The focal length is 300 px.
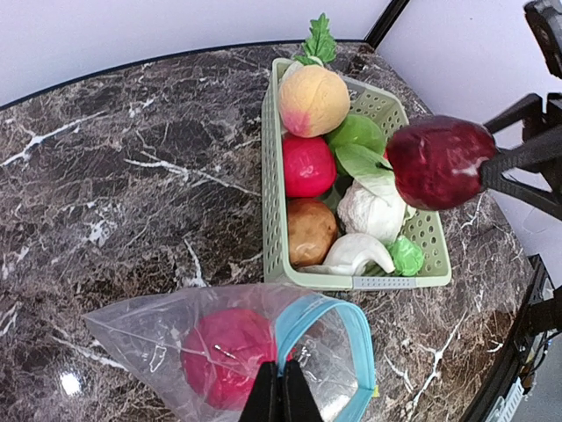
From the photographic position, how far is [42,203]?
10.49 inches

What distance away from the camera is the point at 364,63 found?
1.994 feet

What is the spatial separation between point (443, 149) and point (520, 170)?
0.595m

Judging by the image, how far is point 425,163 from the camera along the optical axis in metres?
0.176

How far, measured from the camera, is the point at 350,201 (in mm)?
305

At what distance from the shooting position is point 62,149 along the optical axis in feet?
0.985

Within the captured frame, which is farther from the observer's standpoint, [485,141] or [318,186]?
[318,186]

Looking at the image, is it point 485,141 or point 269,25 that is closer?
point 485,141

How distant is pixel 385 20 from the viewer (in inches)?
25.80

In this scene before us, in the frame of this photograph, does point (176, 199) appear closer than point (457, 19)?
Yes

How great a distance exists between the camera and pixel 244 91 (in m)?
0.435

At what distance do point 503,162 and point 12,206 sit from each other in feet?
1.480

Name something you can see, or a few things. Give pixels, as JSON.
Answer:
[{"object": "pale green basket", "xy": [272, 220]}, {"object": "red fruit", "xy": [224, 352]}, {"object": "clear zip-top bag", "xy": [158, 343]}]

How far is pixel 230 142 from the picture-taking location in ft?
1.255

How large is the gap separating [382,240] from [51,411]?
1.234 ft

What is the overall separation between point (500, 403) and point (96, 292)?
609 mm

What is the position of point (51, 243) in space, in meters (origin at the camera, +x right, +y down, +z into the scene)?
(-0.231, 0.032, 0.254)

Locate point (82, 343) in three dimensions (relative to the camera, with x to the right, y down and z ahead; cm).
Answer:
(-18.0, 12.4, 22.6)
